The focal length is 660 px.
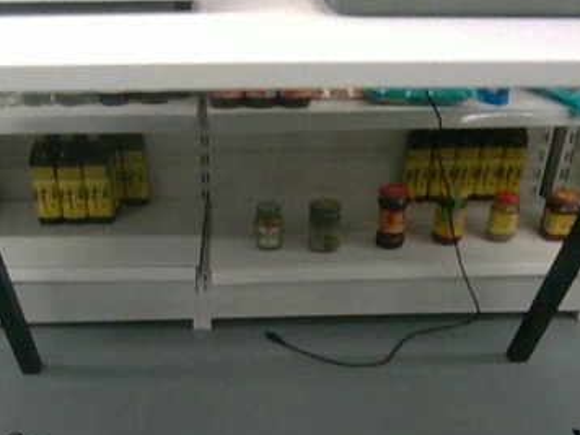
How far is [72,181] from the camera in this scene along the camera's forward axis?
1551mm

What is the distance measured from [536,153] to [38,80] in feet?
5.233

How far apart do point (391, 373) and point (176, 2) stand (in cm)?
90.7

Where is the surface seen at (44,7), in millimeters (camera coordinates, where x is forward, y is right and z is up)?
(725, -265, 226)

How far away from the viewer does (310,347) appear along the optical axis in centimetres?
145.3

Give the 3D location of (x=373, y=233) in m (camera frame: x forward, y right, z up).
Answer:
(1.605, 0.197, -0.041)

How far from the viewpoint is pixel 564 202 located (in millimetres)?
1554

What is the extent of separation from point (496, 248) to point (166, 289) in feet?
2.491

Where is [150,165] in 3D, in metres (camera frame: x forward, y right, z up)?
(1.738, -0.368, 0.136)

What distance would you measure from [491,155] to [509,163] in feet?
0.184

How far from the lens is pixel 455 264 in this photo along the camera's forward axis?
1.483 m

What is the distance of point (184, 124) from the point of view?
4.436 feet

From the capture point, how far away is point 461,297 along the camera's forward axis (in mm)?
1509

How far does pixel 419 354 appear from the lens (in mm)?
1444

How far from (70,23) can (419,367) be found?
1.031 m

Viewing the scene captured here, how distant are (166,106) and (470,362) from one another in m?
0.846

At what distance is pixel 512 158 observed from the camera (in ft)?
5.805

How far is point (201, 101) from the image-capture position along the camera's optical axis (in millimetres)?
1479
